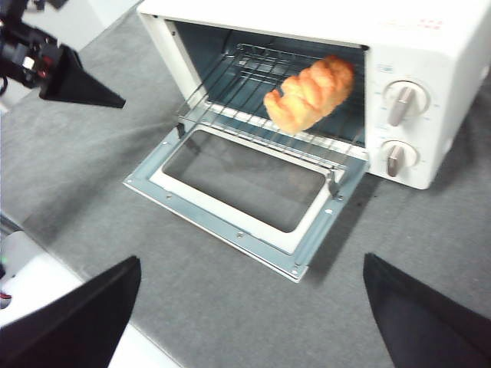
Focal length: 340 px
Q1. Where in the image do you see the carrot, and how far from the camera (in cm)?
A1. I can't spot any carrot.

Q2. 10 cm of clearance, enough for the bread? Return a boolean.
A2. True

